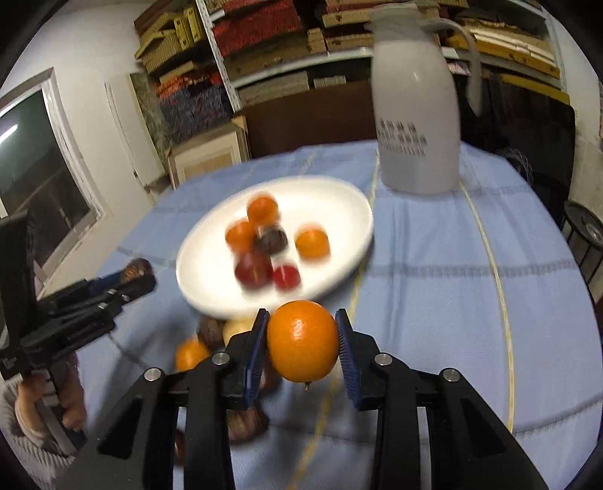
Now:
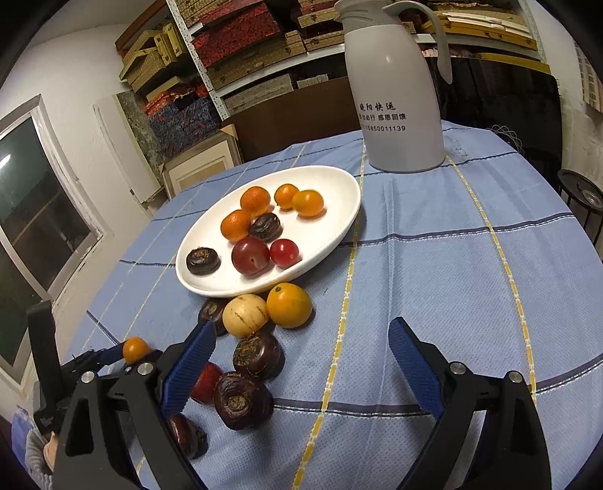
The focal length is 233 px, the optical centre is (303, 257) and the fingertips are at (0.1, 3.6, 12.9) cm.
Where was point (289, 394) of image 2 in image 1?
[285, 416]
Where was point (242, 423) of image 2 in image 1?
[241, 441]
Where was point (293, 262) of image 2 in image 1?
[297, 287]
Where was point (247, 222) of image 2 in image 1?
[252, 233]
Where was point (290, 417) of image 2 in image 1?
[285, 437]
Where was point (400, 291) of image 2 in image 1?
[401, 325]
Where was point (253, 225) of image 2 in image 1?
[259, 240]
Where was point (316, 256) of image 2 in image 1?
[321, 283]
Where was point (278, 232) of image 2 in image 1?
[284, 251]
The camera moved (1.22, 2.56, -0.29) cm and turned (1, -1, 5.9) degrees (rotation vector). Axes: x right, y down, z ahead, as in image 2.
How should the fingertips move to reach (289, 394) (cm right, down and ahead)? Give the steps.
In image 1: (285, 416)
Lens distortion: too large to triangulate
Depth ≈ 15.0 cm
Right of the camera ≈ -1.0 cm
Down from the camera ≈ 10.2 cm
From the fingertips = (right, down, depth) - fingertips = (-1.0, 10.2, 15.0) - (0.1, 3.6, 12.9) = (-1.1, 6.6, 2.1) cm
Between the fingers? no
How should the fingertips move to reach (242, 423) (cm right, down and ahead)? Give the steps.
In image 1: (241, 441)
Lens distortion: too large to triangulate
Depth ≈ 12.8 cm
Right of the camera ≈ -4.2 cm
Down from the camera ≈ 11.7 cm
From the fingertips = (right, down, depth) - fingertips = (-4.2, 11.7, 12.8) - (0.1, 3.6, 12.9) = (-4.3, 8.1, -0.1) cm
Between the fingers? no
